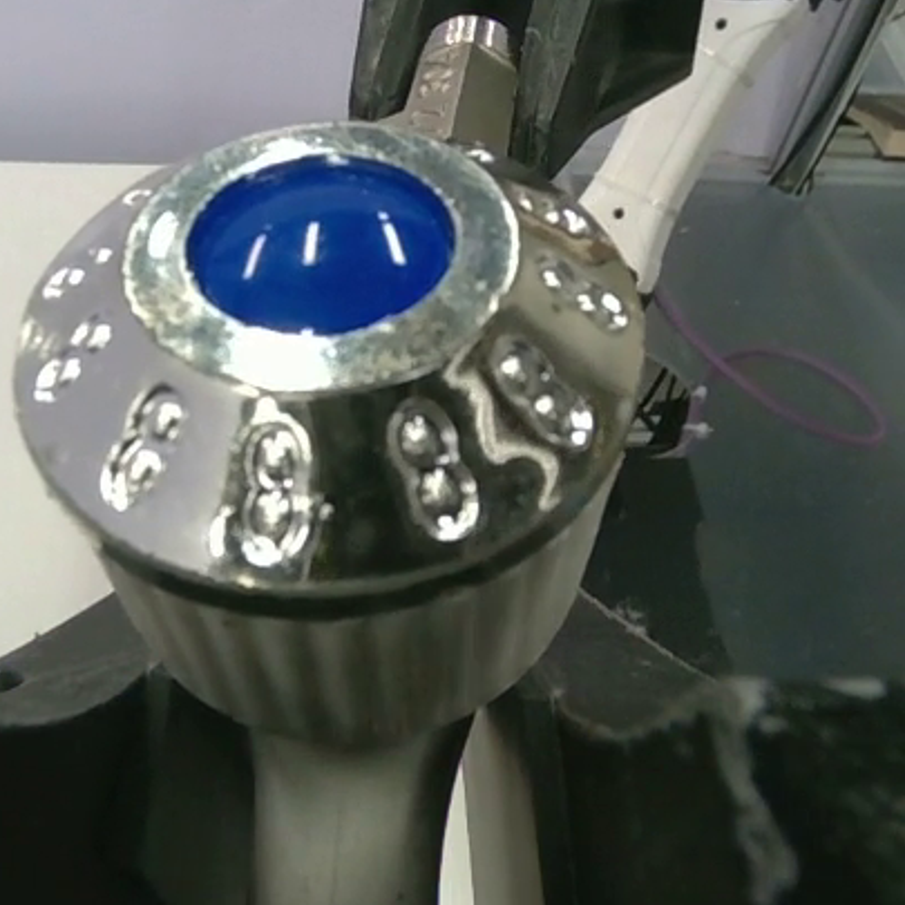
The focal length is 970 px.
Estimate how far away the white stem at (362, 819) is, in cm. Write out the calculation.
Physical size ~ 1.8 cm
Edge pixels: (253, 822), (445, 817)
Size in the image = sqrt((445 - 253)**2 + (822 - 817)**2) = 192 px
Depth = focal length * physical size / size in the image = 970 * 1.8 / 192 = 9.1 cm
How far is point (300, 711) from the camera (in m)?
0.07
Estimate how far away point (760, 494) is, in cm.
68.1
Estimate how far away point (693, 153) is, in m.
0.56
